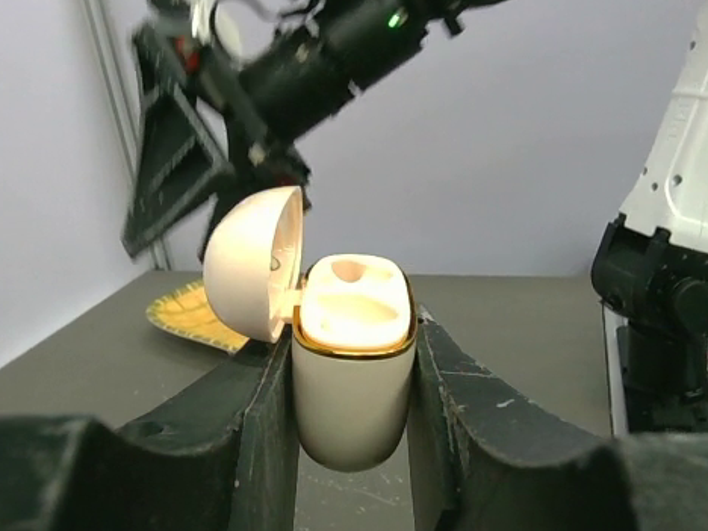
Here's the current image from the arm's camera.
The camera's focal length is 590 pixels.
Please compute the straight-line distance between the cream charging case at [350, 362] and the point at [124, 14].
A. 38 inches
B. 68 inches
A.
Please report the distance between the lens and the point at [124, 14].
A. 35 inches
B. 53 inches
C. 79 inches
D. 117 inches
A.
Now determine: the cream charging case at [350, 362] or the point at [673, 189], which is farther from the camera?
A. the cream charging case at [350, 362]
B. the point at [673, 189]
B.
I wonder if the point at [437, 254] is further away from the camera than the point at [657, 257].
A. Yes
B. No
A.
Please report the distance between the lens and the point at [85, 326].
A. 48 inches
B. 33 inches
B.
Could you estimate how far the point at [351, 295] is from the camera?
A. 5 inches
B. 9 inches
A.
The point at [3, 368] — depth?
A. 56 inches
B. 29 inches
B.
